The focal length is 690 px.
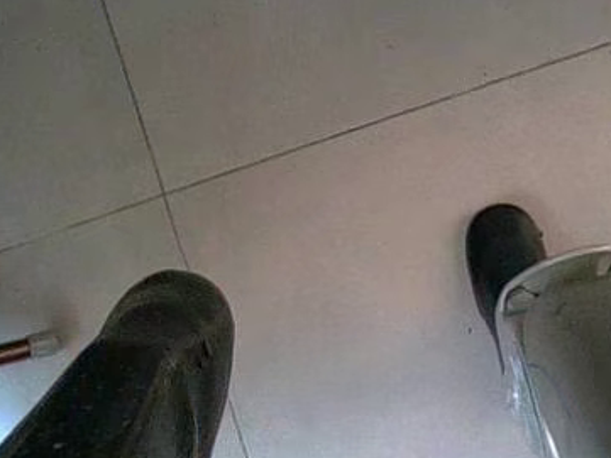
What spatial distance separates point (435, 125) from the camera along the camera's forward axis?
617mm

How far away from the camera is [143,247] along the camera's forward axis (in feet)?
2.242

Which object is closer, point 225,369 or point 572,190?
point 225,369

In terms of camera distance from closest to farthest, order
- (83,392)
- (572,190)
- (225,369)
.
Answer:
(83,392)
(225,369)
(572,190)

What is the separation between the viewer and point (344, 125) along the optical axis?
636 mm

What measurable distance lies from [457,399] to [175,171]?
0.343 m

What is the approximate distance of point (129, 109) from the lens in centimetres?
68.3

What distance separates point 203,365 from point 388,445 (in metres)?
0.588

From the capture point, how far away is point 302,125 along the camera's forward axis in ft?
2.118

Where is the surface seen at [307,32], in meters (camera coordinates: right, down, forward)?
(0.003, -0.178, 0.643)

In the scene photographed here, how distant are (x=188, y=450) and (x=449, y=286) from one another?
55.6cm

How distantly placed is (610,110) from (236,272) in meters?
0.371

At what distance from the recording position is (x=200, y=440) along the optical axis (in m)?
0.087

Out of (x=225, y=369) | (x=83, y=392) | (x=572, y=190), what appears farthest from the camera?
(x=572, y=190)

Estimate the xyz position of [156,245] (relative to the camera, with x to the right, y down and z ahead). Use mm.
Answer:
(-142, 17, 680)

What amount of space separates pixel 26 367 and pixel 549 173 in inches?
21.45

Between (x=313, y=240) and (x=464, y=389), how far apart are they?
19.7cm

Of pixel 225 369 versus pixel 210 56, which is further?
pixel 210 56

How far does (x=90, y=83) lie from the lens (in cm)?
69.1

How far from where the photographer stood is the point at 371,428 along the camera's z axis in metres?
0.639

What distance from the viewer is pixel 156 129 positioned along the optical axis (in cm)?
67.7

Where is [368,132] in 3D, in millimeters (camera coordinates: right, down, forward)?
(58, -88, 631)

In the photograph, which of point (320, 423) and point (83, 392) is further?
point (320, 423)
